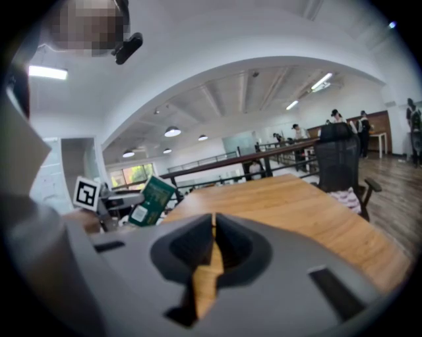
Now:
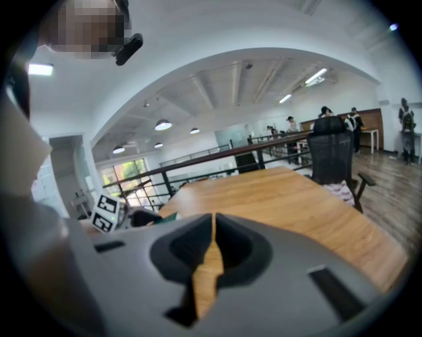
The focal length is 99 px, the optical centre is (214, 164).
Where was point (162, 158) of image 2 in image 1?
[170, 163]
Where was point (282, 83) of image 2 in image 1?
[288, 89]
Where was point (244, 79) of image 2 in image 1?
[251, 87]
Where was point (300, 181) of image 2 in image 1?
[306, 188]
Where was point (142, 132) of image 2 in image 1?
[151, 138]
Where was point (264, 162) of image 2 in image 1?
[271, 170]
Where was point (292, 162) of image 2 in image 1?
[300, 170]
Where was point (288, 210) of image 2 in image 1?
[293, 217]
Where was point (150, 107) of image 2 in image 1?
[160, 114]
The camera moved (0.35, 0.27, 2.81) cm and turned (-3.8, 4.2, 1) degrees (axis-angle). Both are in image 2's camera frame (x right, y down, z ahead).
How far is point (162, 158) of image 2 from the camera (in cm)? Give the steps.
Match in image 1: (170, 163)
Lens distortion: small
Corrected for the turn = (170, 163) rotated by (3.8, -4.2, -1) degrees = (161, 157)
Shift in x = 161 − 162 = -1 px, too small to triangulate
Estimated depth ≈ 708.4 cm
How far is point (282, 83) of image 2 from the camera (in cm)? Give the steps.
Match in image 1: (288, 89)
Lens distortion: too large to triangulate
Estimated depth ≈ 334.3 cm
